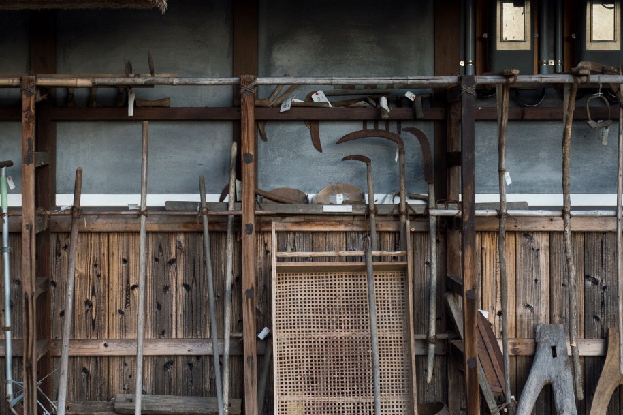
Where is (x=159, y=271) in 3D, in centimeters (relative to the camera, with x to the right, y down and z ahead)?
(-96, 40, 526)

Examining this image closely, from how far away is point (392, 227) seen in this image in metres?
5.31

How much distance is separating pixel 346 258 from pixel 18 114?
88.8 inches

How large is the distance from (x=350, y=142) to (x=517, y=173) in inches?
42.5

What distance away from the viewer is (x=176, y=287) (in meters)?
5.28

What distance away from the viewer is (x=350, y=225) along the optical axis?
17.3 ft

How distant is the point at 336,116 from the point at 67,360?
2195 mm

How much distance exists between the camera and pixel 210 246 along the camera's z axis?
5.25 m

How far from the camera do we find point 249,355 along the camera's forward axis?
4.83 meters

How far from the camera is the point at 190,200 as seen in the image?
5323mm

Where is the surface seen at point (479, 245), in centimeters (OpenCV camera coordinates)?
(105, 24, 541)

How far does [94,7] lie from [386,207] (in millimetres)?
2130

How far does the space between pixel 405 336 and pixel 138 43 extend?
8.05ft

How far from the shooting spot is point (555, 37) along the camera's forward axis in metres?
5.44

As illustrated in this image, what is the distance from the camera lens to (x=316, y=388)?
502cm

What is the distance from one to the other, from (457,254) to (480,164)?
60cm

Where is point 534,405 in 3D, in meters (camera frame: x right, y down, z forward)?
(1.37, 1.22, 5.38)

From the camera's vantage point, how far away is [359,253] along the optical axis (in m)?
5.01
